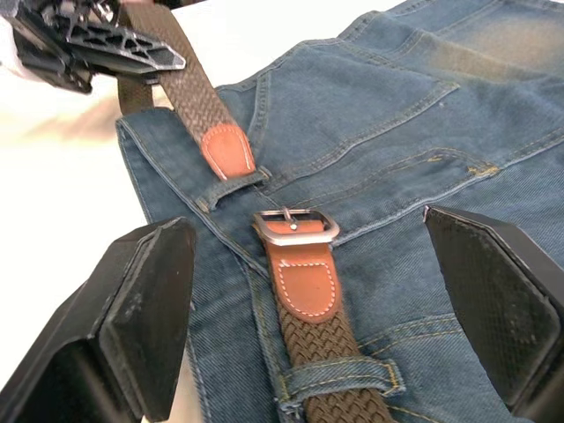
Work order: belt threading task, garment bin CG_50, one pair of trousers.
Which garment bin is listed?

CG_50

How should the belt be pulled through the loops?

Gently, keeping it flat and untwisted.

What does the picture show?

A pair of blue jeans lies on a white surface with a brown braided belt partly threaded through its loops, while a dark gripper at the upper left holds one end of the belt.

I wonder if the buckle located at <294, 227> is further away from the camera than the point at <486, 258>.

Yes.

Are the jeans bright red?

No, they're blue.

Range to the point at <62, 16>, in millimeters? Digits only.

195

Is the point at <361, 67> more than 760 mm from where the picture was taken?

No.

